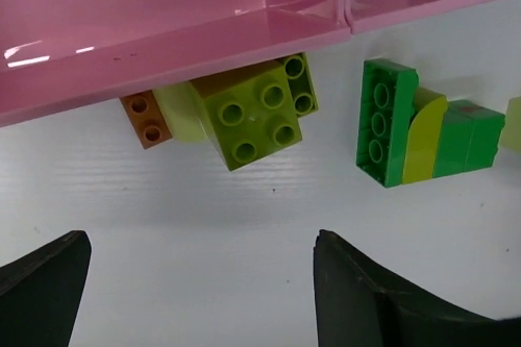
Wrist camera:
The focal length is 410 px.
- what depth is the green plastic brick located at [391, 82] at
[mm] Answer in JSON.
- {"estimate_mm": 203}
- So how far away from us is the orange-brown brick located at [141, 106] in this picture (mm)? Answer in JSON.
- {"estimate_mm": 200}
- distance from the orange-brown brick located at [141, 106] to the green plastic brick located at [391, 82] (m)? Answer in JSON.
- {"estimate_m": 0.125}
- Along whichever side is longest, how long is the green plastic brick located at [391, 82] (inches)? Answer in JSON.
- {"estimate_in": 2.5}
